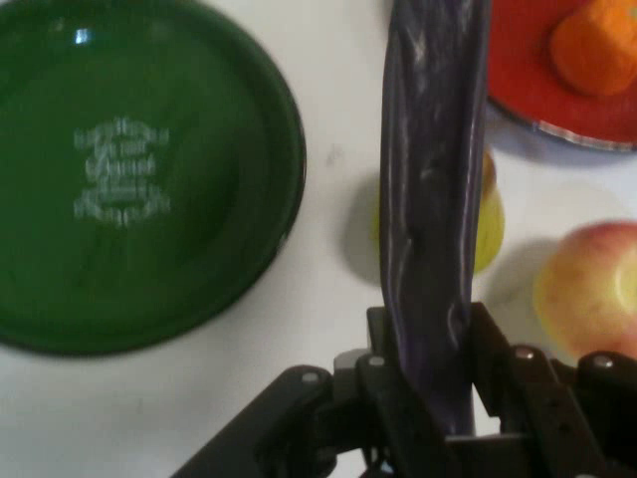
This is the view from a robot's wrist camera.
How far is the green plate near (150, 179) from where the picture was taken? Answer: 0.363 m
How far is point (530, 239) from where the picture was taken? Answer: 0.382 m
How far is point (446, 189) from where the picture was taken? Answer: 0.167 m
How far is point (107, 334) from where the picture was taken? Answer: 0.340 m
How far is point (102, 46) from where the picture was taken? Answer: 0.375 m
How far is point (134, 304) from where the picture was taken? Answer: 0.347 m
